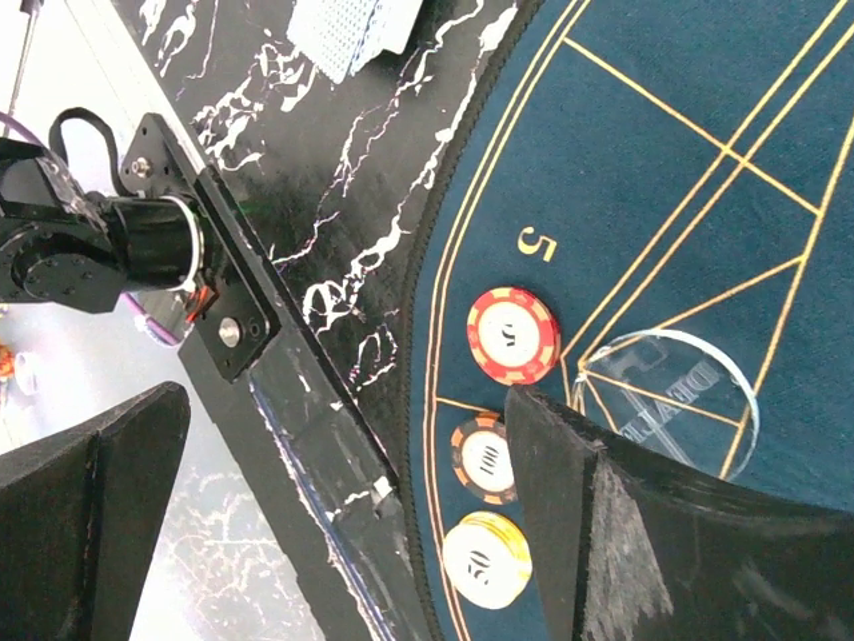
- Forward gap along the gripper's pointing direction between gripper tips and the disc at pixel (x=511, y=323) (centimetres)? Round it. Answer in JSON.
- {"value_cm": 7}
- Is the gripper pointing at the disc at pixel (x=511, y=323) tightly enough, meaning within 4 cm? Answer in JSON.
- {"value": false}
